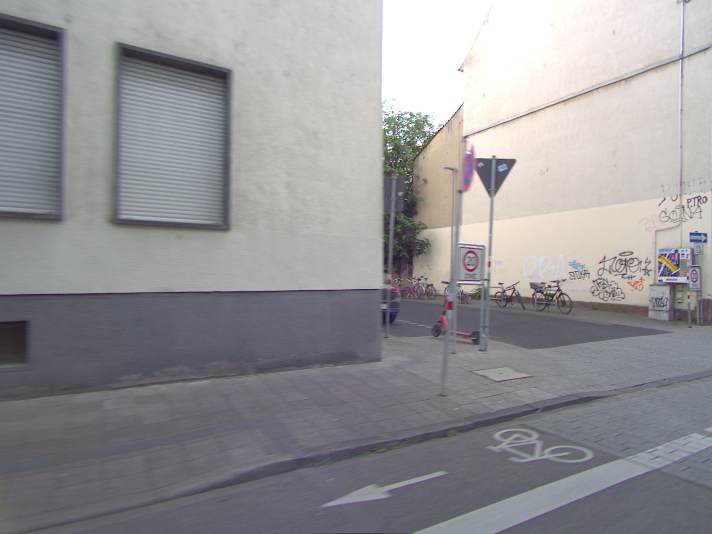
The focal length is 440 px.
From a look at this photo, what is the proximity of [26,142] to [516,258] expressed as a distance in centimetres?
1762

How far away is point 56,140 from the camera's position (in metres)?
4.85

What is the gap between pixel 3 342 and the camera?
192 inches

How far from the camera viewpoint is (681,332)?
35.5 ft

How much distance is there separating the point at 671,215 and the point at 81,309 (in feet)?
52.0

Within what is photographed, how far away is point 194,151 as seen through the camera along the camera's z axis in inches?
229

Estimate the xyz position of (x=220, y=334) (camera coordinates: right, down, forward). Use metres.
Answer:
(-1.79, 0.86, 5.83)

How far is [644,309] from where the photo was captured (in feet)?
45.8

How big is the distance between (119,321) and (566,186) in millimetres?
16428

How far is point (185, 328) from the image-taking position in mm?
5619

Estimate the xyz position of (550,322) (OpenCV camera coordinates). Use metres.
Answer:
(5.18, 1.43, 11.57)

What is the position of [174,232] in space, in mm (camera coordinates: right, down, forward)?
(-2271, -417, 5540)

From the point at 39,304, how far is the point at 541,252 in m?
17.1

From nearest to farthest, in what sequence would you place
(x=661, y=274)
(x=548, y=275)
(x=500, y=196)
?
1. (x=661, y=274)
2. (x=548, y=275)
3. (x=500, y=196)

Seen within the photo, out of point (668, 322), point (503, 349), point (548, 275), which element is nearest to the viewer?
point (503, 349)

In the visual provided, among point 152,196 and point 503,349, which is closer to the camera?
point 152,196

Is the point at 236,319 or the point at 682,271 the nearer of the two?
the point at 236,319

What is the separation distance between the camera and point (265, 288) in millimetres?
6127

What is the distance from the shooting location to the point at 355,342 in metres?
6.82

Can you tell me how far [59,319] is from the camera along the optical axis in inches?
196

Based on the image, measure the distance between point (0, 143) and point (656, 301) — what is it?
53.3ft

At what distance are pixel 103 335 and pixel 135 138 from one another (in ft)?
7.67

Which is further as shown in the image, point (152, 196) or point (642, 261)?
point (642, 261)
